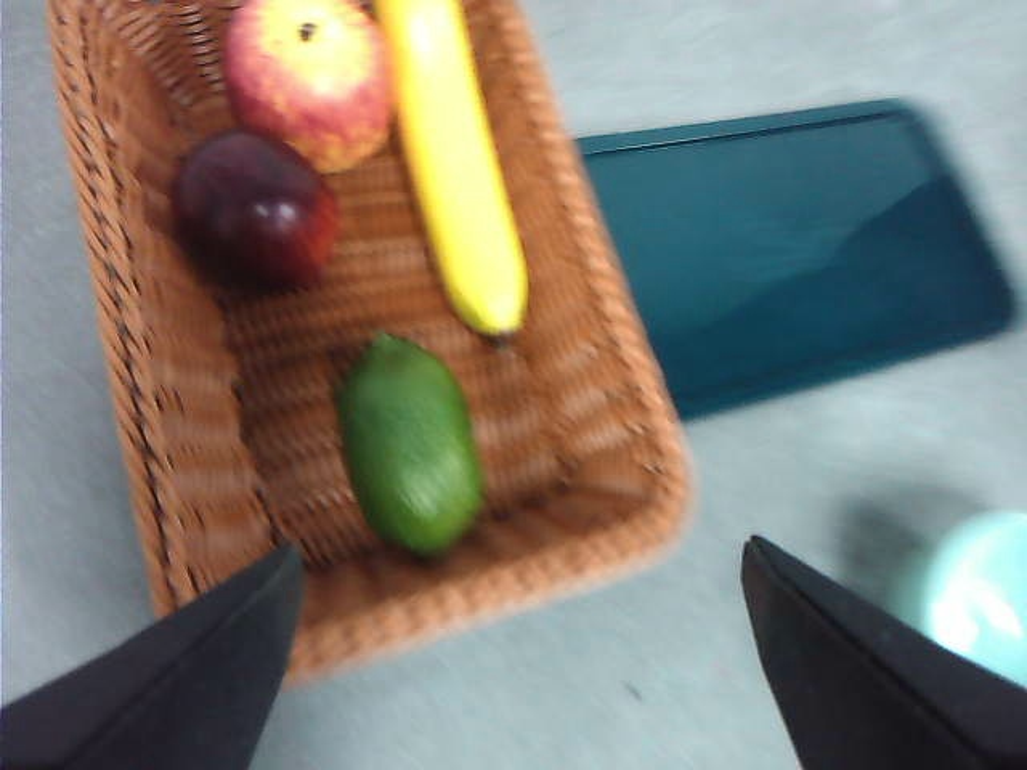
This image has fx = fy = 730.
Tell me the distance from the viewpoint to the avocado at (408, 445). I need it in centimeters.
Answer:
roughly 26.4 cm
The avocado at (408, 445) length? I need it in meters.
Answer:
roughly 0.087 m
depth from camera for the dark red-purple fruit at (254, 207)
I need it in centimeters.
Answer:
roughly 27.1 cm
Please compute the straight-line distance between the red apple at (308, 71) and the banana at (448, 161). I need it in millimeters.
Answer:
roughly 64 mm
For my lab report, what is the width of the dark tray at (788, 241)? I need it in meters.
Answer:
roughly 0.161 m
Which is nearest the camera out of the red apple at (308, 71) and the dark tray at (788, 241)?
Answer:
the red apple
